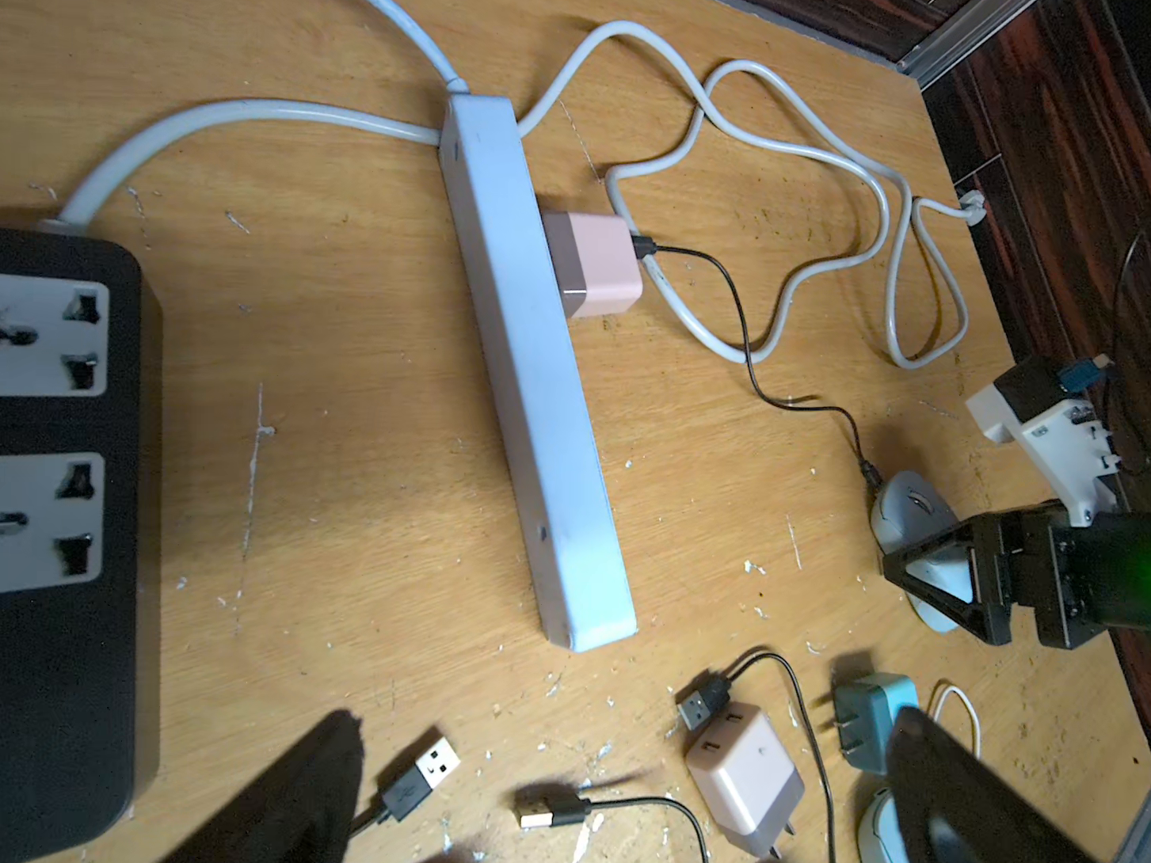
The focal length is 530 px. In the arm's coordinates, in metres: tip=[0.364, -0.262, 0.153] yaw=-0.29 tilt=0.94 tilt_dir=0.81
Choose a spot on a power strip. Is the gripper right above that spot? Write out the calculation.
Power strip: at (575, 561)
Spot straight below the gripper: (424, 676)
Gap right in the image ≈ 0.041 m
Gap up in the image ≈ 0.038 m
Image right, in the arm's axes = (cos(yaw), sin(yaw)) = (cos(-0.29), sin(-0.29)) = (0.958, -0.286)
Image up, in the arm's axes = (-sin(yaw), cos(yaw)) = (0.286, 0.958)
Move = gap right × image right + gap up × image up = 0.041 × (0.958, -0.286) + 0.038 × (0.286, 0.958) = (0.050, 0.025) m
Goal = tip + move = (0.364, -0.262) + (0.050, 0.025) = (0.414, -0.237) m
Distance to move = √(0.050² + 0.025²) = 0.056 m
Lined up (within 0.02 m)? 0.056 ≥ 0.02, so no
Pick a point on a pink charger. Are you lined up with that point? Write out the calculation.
Pink charger: at (591, 249)
Spot straight below the gripper: (424, 676)
Gap right in the image ≈ 0.042 m
Gap up in the image ≈ 0.169 m
Image right, in the arm's axes = (cos(yaw), sin(yaw)) = (cos(-0.29), sin(-0.29)) = (0.958, -0.286)
Image up, in the arm's axes = (-sin(yaw), cos(yaw)) = (0.286, 0.958)
Move = gap right × image right + gap up × image up = 0.042 × (0.958, -0.286) + 0.169 × (0.286, 0.958) = (0.089, 0.150) m
Goal = tip + move = (0.364, -0.262) + (0.089, 0.150) = (0.453, -0.112) m
Distance to move = √(0.089² + 0.150²) = 0.174 m
Lined up (within 0.02 m)? 0.174 ≥ 0.02, so no
